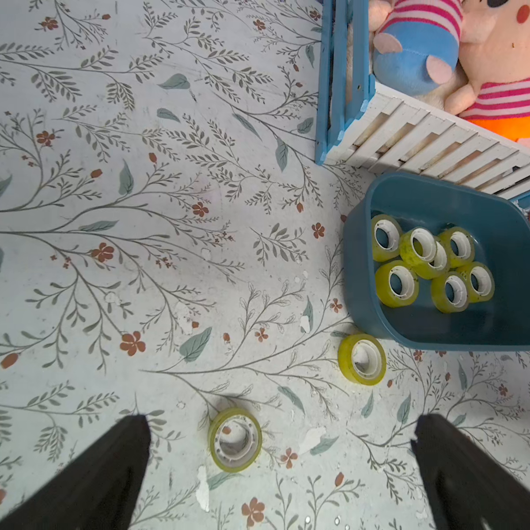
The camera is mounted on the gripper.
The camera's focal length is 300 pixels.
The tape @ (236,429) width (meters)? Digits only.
0.043
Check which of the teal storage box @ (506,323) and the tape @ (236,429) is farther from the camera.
teal storage box
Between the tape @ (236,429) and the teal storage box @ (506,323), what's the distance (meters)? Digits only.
0.350
